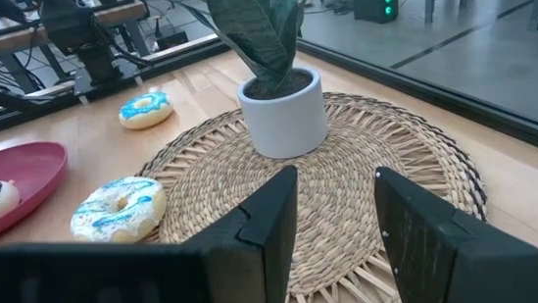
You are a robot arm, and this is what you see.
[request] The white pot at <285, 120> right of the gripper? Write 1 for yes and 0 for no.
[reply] 0
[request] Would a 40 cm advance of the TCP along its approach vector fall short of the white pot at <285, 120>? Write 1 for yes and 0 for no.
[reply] 0
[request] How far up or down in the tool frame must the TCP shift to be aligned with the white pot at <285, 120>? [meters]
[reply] Down 0.049 m
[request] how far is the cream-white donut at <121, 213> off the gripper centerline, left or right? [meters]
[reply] Left 0.183 m
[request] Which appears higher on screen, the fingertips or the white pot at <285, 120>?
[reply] The white pot at <285, 120>
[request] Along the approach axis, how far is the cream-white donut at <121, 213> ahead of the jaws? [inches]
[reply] Around 5.9 in
